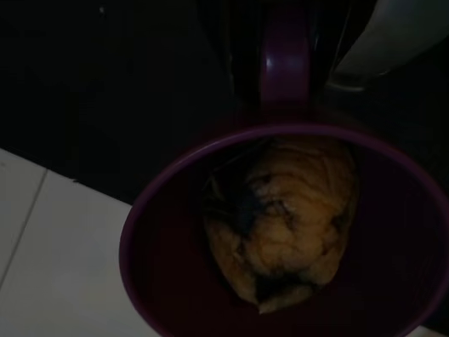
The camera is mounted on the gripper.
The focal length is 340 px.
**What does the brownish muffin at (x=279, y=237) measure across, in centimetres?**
5.3 cm

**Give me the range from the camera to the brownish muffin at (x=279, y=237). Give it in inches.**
3.8 in

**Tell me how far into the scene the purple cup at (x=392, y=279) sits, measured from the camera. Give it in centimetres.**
11.3 cm

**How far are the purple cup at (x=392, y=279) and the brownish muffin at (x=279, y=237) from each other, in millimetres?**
48 mm

